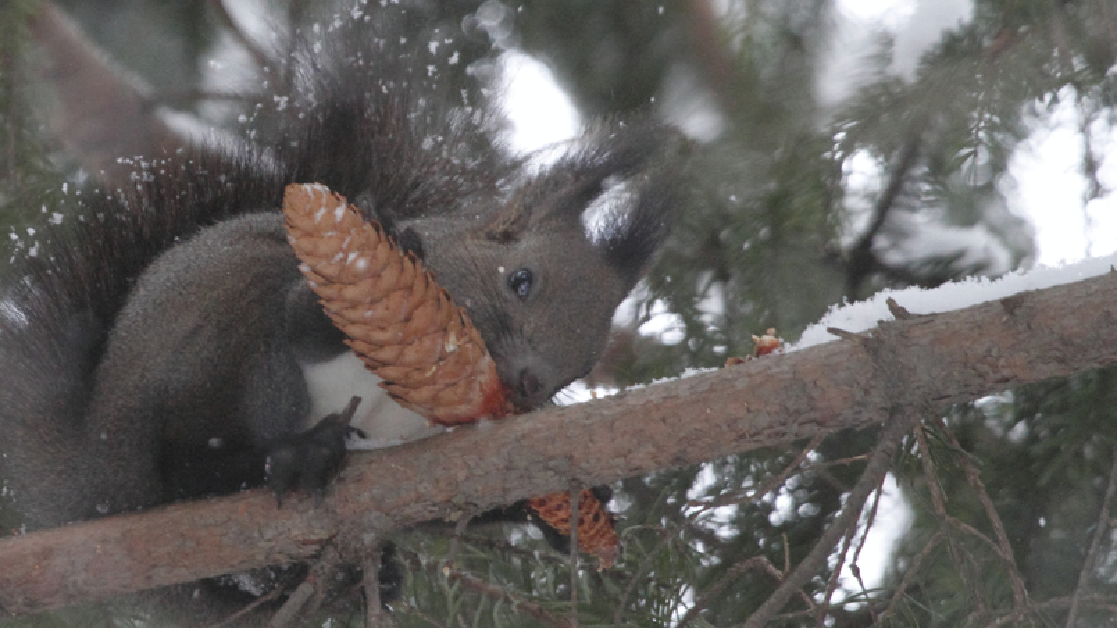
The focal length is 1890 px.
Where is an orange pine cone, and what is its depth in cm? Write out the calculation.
Location: (413, 332)
Endpoints: (285, 191), (616, 560)
Size in pixels = sqrt((616 - 285)^2 + (560 - 191)^2) = 496 px
Actual size: about 12.4 cm
Depth = focal length * actual size / size in pixels = 1890 * 12.4 / 496 = 47.2 cm
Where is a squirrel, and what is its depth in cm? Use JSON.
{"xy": [238, 320], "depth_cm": 54.9}
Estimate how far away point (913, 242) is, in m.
0.616
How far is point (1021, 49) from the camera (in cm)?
55.0
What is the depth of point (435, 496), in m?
0.470
